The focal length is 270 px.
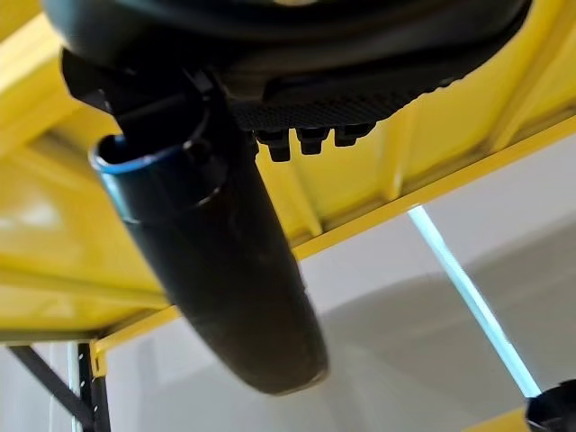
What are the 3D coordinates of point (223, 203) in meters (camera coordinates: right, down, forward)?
(-0.014, -0.005, 0.060)

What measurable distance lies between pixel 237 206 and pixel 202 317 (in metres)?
0.03

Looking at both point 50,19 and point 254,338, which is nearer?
point 50,19

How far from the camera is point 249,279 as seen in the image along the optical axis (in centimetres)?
7.0

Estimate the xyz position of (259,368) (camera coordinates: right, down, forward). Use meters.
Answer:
(-0.009, 0.047, 0.090)

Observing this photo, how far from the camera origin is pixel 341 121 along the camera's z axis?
77 mm

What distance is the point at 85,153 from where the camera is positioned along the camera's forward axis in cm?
18.6

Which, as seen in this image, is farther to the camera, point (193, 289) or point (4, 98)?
point (4, 98)

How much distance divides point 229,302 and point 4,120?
17.7 centimetres

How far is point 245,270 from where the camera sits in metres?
0.07

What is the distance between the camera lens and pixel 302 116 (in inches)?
2.90

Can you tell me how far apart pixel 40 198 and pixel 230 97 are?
224mm

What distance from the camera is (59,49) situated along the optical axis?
0.13 metres

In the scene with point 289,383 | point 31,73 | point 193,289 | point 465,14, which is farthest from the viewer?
point 31,73

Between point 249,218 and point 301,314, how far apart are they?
3.8cm

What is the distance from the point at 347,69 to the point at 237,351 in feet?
0.27

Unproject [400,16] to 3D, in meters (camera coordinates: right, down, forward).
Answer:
(0.020, -0.036, 0.048)

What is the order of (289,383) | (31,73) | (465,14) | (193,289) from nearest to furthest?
(465,14)
(193,289)
(289,383)
(31,73)

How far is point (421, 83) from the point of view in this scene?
0.197 feet

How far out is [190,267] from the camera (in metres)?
0.07

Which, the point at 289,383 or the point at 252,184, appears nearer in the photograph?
the point at 252,184

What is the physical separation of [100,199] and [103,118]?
3.57 inches

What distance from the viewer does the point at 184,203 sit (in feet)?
0.19
